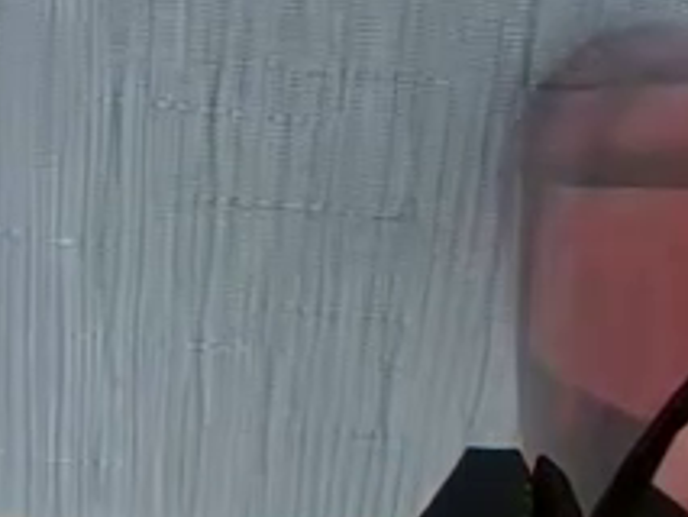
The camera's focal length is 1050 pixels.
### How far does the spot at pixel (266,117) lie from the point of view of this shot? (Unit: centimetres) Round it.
23 cm

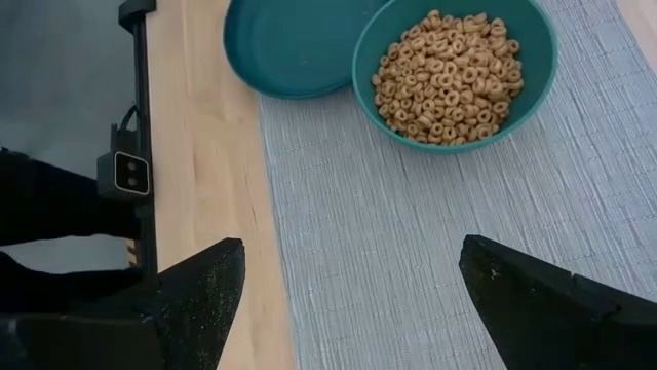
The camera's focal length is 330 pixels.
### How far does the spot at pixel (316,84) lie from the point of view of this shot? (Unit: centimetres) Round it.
36 cm

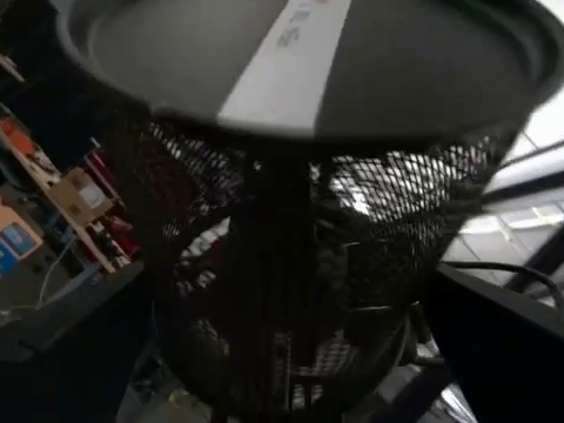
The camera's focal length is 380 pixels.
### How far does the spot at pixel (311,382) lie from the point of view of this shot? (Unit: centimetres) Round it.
9 cm

